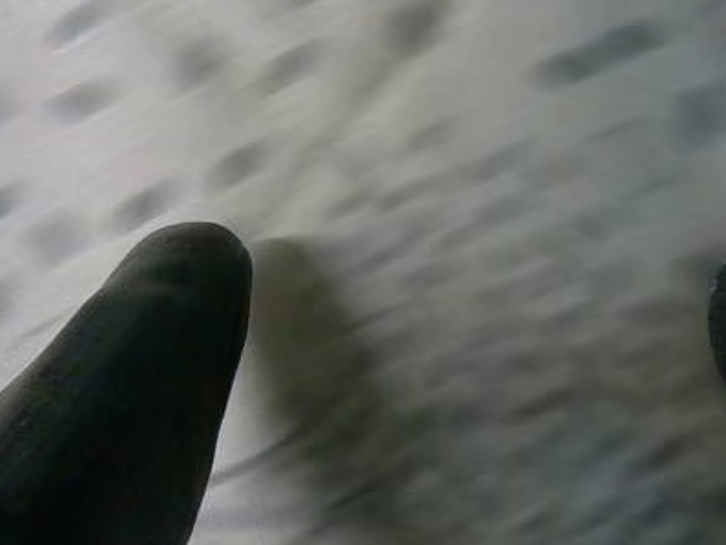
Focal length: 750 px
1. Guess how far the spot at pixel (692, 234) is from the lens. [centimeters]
approximately 9cm
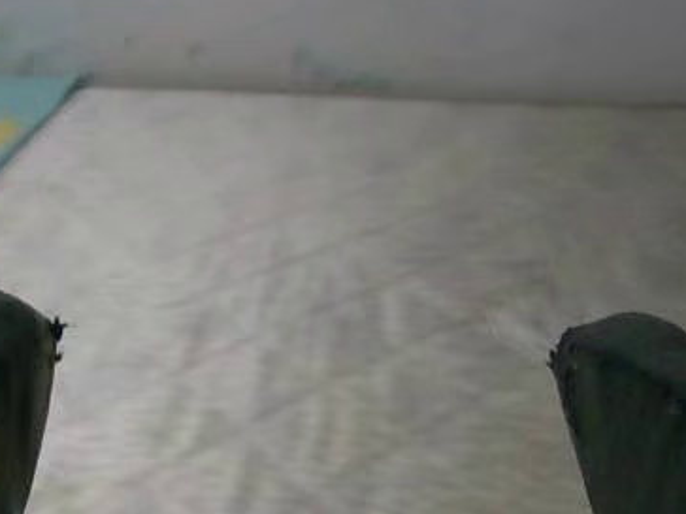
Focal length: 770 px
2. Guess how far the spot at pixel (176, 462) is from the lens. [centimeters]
approximately 61cm
